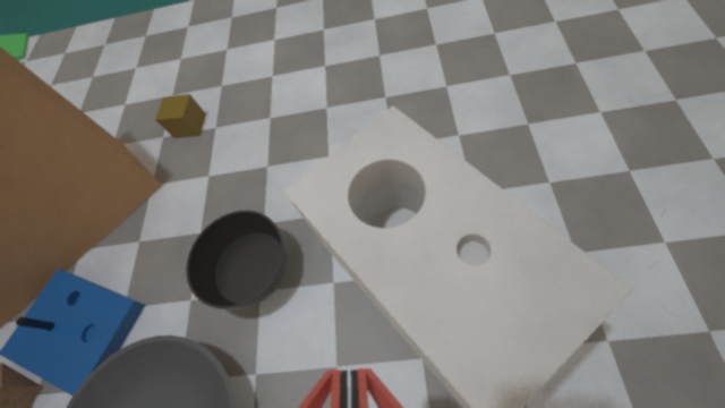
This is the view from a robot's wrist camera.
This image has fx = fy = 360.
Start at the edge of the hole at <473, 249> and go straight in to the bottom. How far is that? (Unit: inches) 0.3
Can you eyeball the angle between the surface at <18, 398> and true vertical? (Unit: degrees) 0
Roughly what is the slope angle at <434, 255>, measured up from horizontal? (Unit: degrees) 0
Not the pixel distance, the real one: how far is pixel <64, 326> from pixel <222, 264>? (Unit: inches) 4.3
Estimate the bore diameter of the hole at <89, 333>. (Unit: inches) 0.4
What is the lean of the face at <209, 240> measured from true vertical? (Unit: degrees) 12
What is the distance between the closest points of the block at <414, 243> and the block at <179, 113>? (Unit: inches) 6.2
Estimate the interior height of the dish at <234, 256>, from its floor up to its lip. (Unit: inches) 0.9
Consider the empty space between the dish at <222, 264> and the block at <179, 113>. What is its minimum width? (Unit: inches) 4.2
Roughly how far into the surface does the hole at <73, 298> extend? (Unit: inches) 0.3
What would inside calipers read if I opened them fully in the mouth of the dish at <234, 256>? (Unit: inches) 2.4
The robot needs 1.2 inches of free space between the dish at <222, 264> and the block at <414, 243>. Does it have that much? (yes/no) no
